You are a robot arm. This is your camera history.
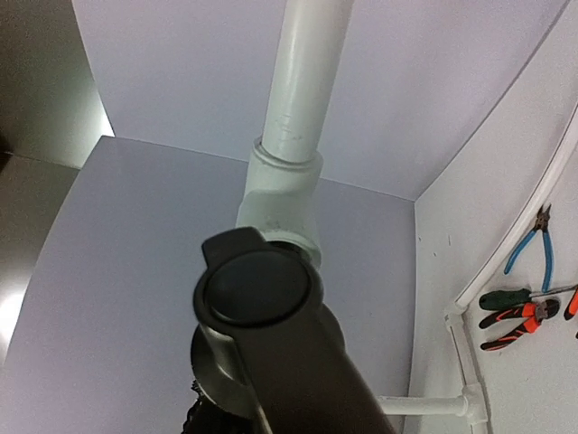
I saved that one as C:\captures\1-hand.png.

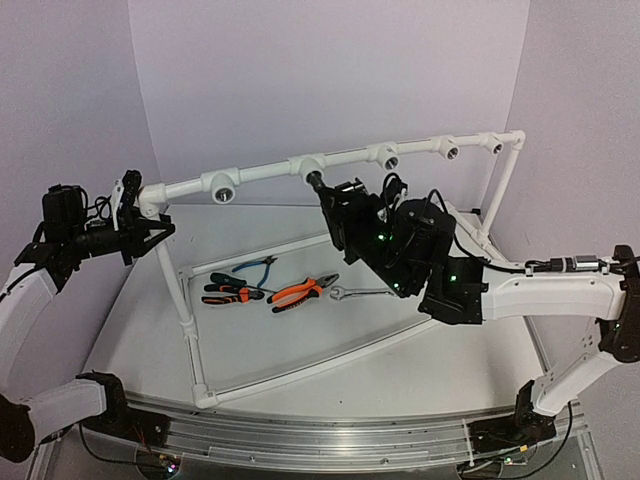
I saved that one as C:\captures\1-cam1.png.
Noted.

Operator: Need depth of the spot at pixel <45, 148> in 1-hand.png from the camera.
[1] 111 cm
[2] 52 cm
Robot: [1]
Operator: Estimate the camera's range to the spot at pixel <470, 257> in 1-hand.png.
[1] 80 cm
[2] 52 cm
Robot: [2]
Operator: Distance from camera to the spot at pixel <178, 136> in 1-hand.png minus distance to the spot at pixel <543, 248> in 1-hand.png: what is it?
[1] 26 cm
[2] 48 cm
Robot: [2]
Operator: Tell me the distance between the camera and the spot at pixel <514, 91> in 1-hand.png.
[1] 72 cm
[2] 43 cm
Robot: [2]
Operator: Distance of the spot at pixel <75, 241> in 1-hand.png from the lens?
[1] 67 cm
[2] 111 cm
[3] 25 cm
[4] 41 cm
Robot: [1]
